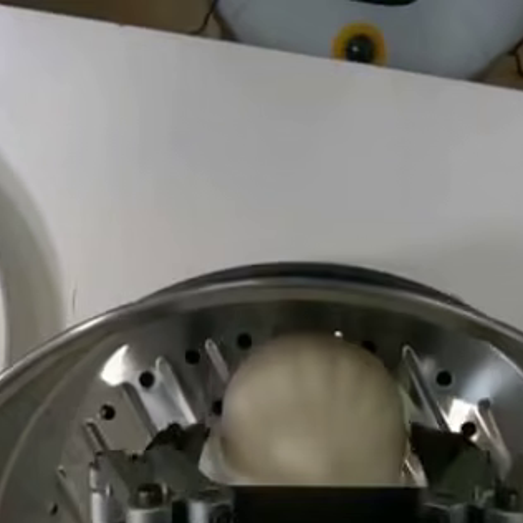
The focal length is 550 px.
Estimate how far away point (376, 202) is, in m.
0.37
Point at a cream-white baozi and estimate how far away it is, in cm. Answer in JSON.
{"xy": [308, 411], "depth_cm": 22.4}
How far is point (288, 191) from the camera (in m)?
0.37
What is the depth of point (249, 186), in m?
0.37
